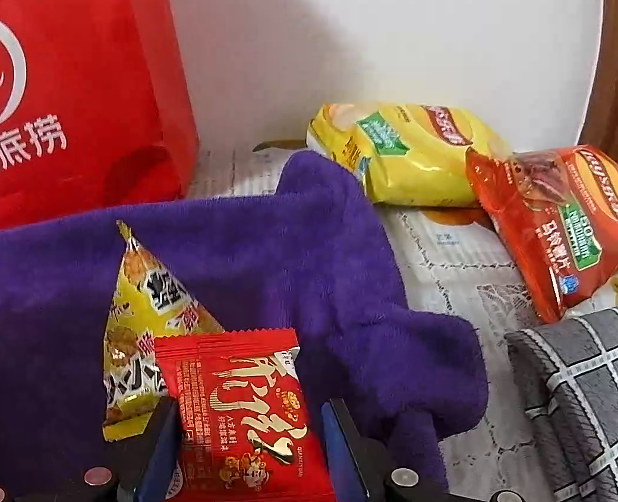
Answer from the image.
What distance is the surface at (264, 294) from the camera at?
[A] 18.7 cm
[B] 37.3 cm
[A] 18.7 cm
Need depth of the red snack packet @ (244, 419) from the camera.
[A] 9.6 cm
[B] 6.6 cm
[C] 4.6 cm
[A] 9.6 cm
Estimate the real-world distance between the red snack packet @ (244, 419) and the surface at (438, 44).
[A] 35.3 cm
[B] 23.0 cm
[A] 35.3 cm
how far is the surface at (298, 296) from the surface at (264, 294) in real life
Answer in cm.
1.8 cm
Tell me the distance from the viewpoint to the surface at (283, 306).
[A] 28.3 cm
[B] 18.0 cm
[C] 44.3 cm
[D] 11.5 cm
[B] 18.0 cm
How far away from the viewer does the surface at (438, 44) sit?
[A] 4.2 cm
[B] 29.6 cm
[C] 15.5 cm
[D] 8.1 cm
[B] 29.6 cm
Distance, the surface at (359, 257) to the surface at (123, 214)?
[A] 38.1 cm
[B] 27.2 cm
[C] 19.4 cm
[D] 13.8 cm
[D] 13.8 cm
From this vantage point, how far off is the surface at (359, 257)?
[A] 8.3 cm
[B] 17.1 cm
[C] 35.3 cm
[B] 17.1 cm
